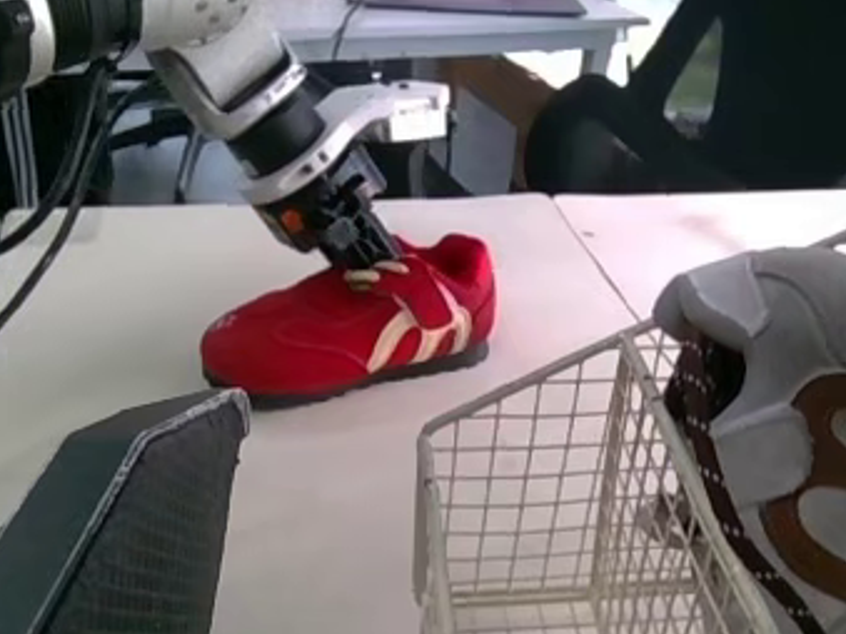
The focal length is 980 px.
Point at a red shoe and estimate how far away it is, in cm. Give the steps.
Position in the image: (415, 315)
Opposite edges: (204, 357), (493, 291)
Apparent size = √((493 − 204)² + (357 − 291)²) = 296 px
True size ≈ 16.1 cm
Depth = focal length × true size / apparent size = 980 × 16.1 / 296 = 53.3 cm
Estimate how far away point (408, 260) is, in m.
0.525
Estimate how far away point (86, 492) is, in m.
0.071
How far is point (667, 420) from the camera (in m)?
0.279
